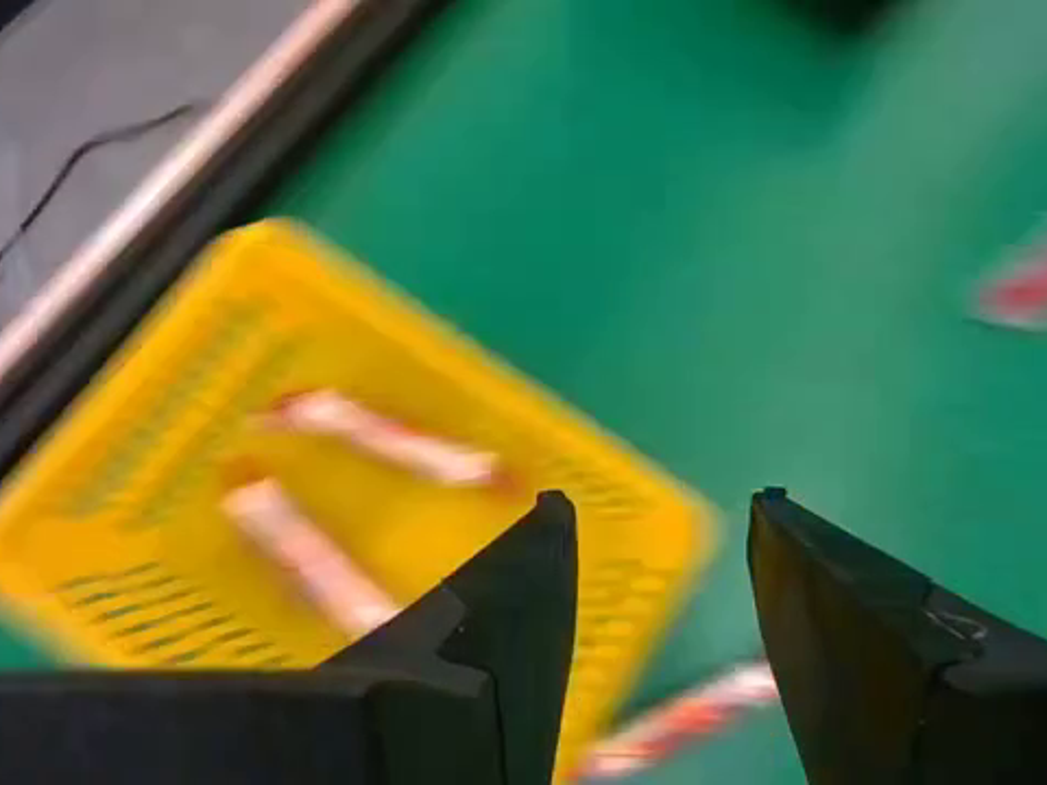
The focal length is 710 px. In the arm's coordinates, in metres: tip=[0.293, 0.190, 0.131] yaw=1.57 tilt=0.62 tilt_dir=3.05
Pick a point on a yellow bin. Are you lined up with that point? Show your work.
Yellow bin: at (103, 557)
Going straight down, the gripper lands at: (619, 554)
Gap right in the picture ≈ -0.145 m
Gap up in the picture ≈ 0.000 m
Picture right, in the arm's axes = (cos(yaw), sin(yaw)) = (cos(1.57), sin(1.57)) = (0.001, 1.000)
Picture up, in the arm's axes = (-sin(yaw), cos(yaw)) = (-1.000, 0.001)
Move = gap right * picture right + gap up * picture up = -0.145 * (0.001, 1.000) + 0.000 * (-1.000, 0.001) = (0.000, -0.145) m
Target = tip + move = (0.293, 0.190) + (0.000, -0.145) = (0.293, 0.045) m
Length of the move = sqrt(0.000^2 + (-0.145)^2) = 0.145 m
Lined up (within 0.02 m)? 0.145 >= 0.02, so no
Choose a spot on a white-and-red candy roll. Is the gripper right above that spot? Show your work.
White-and-red candy roll: at (321, 411)
Going straight down, the gripper lands at: (619, 554)
Gap right in the picture ≈ -0.092 m
Gap up in the picture ≈ 0.046 m
Picture right, in the arm's axes = (cos(yaw), sin(yaw)) = (cos(1.57), sin(1.57)) = (0.001, 1.000)
Picture up, in the arm's axes = (-sin(yaw), cos(yaw)) = (-1.000, 0.001)
Move = gap right * picture right + gap up * picture up = -0.092 * (0.001, 1.000) + 0.046 * (-1.000, 0.001) = (-0.046, -0.092) m
Target = tip + move = (0.293, 0.190) + (-0.046, -0.092) = (0.247, 0.098) m
Length of the move = sqrt((-0.046)^2 + (-0.092)^2) = 0.103 m
Lined up (within 0.02 m)? 0.103 >= 0.02, so no
